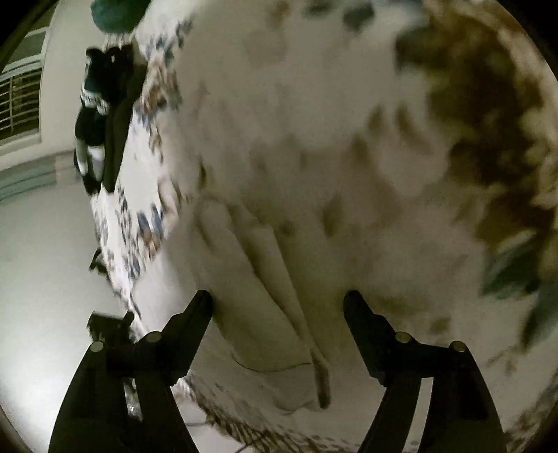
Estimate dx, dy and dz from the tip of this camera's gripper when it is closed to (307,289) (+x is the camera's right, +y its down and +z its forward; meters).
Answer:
(0.018, -0.001, 0.006)

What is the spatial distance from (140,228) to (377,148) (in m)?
0.378

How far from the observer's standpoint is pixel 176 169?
209 mm

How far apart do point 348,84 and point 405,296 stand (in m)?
0.116

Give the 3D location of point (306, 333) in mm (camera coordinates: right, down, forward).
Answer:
(21, 70, 141)

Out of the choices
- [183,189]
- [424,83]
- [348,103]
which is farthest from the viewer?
[183,189]

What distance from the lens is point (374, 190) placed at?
0.096 m

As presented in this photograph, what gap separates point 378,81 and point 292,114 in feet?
0.178

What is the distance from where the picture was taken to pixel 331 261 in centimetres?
12.0

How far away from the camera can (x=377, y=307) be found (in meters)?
0.108

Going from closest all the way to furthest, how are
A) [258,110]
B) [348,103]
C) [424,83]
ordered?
1. [424,83]
2. [348,103]
3. [258,110]

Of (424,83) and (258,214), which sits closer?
(424,83)

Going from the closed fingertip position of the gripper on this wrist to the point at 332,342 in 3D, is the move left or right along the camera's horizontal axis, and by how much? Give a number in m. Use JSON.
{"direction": "right", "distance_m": 0.037}

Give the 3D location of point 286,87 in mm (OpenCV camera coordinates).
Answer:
(6, -90, 110)

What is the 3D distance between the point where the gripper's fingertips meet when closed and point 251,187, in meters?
0.073

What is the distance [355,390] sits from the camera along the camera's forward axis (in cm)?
12.7

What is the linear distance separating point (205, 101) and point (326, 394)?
0.280m

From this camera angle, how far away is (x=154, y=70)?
210 millimetres

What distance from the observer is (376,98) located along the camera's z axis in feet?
0.270

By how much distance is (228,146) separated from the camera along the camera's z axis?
150 millimetres

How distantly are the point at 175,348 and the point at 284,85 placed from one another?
0.150 metres

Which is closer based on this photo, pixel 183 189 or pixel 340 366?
pixel 340 366

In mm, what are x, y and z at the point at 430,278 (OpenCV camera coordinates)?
(77, 22, 86)

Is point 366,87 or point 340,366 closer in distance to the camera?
point 366,87

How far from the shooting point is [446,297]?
0.081 meters

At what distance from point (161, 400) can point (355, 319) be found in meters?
0.088

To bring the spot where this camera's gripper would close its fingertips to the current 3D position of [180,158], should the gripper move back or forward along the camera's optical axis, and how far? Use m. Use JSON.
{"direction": "forward", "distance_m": 0.072}
